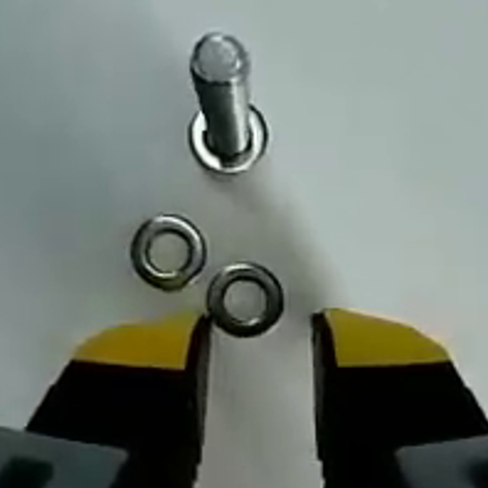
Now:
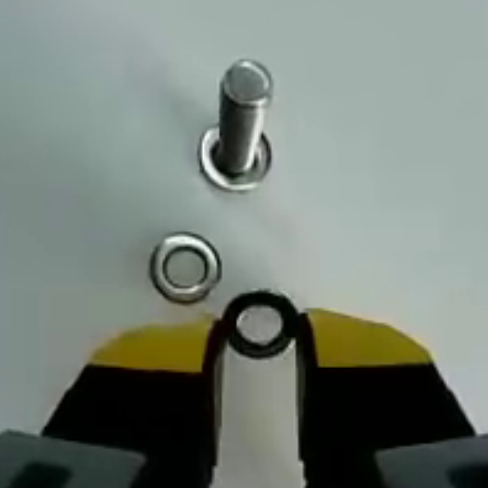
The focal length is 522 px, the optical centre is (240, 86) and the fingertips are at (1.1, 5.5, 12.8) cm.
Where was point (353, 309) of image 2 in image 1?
[368, 307]
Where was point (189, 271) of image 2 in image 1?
[172, 255]
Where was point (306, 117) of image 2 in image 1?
[312, 101]
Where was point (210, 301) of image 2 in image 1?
[194, 287]
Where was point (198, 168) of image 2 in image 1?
[188, 149]
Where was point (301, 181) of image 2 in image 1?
[304, 166]
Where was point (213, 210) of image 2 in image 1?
[202, 193]
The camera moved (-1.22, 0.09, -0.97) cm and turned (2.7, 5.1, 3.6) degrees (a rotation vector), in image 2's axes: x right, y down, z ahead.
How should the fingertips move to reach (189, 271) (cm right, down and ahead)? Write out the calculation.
Same point in image 1: (172, 255)
Lens distortion: small
Corrected for the turn = (172, 255) rotated by (-2.7, -5.1, -3.6) degrees = (134, 291)
Shift in x = 134 - 189 = -55 px
Pixels from centre = 134 - 240 = -106 px
Depth = (focal length · move right - pixels from centre · move ahead) / shift = (522 · (-1.22) - (-106) · (-0.97)) / (-55) = (-636.84 - 102.82) / (-55) = -739.66 / (-55) = 13.4 cm
Right of the camera ≈ -1.4 cm
Down from the camera ≈ 5.0 cm
Offset = (right, down, depth) - fingertips = (-1.4, 5.0, 13.4) - (1.1, 5.5, 12.8) = (-2.5, -0.5, 0.6) cm
Would closing now pinch that exact spot? maybe
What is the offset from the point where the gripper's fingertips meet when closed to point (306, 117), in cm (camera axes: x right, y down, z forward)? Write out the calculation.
Same point in image 1: (312, 101)
Lens distortion: small
Corrected for the turn = (312, 101) rotated by (-2.7, -5.1, -3.6) degrees = (267, 122)
Shift in x = 267 - 306 = -39 px
Pixels from centre = 267 - 240 = 27 px
Depth = (focal length · move right - pixels from centre · move ahead) / shift = (522 · (-1.22) - 27 · (-0.97)) / (-39) = (-636.84 - (-26.19)) / (-39) = -610.65 / (-39) = 15.7 cm
Right of the camera = (x - centre x) · depth / focal length = (306 - 240) · 15.7 / 522 = 2.0 cm
Down from the camera = (y - centre y) · depth / focal length = (117 - 86) · 15.7 / 522 = 0.9 cm
Offset = (right, down, depth) - fingertips = (2.0, 0.9, 15.7) - (1.1, 5.5, 12.8) = (0.9, -4.6, 2.9) cm
Would closing now pinch that exact spot? no
